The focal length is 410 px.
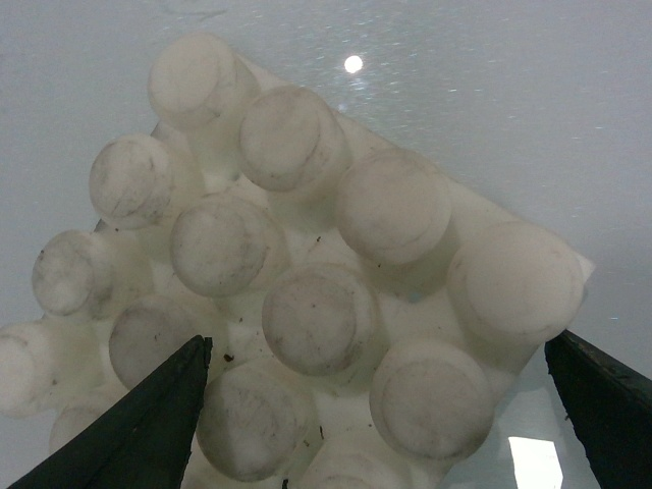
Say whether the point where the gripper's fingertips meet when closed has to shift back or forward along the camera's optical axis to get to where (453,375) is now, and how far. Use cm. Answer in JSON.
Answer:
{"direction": "back", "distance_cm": 2.1}

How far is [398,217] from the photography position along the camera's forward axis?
84 millimetres

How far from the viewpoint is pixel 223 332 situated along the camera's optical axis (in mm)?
108

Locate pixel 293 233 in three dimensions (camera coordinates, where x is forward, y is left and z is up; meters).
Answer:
(0.106, 0.009, 0.004)

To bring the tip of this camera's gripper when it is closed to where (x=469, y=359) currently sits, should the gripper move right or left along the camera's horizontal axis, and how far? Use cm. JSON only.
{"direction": "right", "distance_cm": 2.1}

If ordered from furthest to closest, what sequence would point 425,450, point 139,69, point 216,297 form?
point 139,69 → point 216,297 → point 425,450

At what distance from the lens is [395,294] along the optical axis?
0.100 metres

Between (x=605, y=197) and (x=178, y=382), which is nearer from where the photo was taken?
(x=178, y=382)

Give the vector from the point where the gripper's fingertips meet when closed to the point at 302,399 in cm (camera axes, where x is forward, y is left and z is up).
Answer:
(-0.6, 1.4, -1.3)

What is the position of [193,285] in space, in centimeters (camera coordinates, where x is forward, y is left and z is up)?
(9.9, 3.2, -0.9)

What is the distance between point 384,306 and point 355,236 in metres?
0.023

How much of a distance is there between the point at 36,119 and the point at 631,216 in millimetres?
190

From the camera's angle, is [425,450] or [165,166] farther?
[165,166]

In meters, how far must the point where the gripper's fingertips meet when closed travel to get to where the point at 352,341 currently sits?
0.015

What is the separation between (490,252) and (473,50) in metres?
0.066

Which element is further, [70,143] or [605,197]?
[70,143]

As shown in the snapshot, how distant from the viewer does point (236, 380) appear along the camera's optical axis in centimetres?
9.3

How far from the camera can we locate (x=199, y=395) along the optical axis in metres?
0.094

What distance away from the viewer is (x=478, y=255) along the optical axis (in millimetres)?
80

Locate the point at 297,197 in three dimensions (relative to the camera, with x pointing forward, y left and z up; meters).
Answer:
(0.098, 0.007, 0.013)

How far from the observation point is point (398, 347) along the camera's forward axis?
8.6 cm

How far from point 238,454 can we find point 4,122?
0.147 metres

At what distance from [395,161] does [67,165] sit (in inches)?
4.67

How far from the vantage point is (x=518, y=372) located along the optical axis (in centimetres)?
9.2

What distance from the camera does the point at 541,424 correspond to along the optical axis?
0.103 m

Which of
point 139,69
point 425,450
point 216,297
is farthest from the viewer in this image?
point 139,69

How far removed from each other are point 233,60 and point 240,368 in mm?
74
